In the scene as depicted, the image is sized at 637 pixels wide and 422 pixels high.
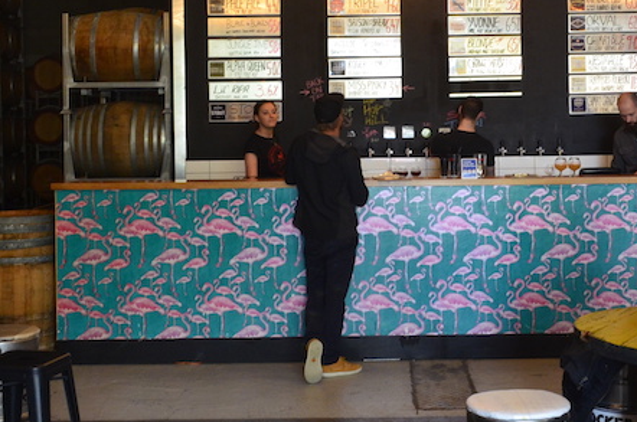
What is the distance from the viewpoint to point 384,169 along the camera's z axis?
8698mm

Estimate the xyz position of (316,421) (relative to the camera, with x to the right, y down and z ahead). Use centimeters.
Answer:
(-1, 107, 555)

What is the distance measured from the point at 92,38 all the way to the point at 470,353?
3.72 m

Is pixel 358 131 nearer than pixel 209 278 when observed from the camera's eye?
No

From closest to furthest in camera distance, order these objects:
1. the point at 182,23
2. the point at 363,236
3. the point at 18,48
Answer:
the point at 363,236 → the point at 182,23 → the point at 18,48

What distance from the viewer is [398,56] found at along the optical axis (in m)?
8.77

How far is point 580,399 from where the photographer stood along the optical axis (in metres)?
3.83

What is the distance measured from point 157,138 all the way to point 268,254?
182 cm

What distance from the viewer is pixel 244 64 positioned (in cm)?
875

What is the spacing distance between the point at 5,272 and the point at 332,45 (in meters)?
3.43

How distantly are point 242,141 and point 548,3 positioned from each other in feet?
9.14

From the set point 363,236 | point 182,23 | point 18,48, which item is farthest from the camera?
point 18,48

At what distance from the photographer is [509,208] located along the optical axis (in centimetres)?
654

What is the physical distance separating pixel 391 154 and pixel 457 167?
126 centimetres

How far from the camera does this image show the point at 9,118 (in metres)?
15.9

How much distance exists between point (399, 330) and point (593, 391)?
9.78 ft

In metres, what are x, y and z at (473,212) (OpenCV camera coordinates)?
(0.95, 0.01, 6.55)

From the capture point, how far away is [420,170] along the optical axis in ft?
28.0

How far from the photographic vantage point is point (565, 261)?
6.60m

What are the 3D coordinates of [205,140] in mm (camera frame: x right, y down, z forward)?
(-924, -583, 8756)

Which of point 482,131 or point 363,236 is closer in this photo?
point 363,236

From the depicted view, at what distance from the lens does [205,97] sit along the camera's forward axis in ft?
28.7

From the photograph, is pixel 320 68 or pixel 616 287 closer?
pixel 616 287
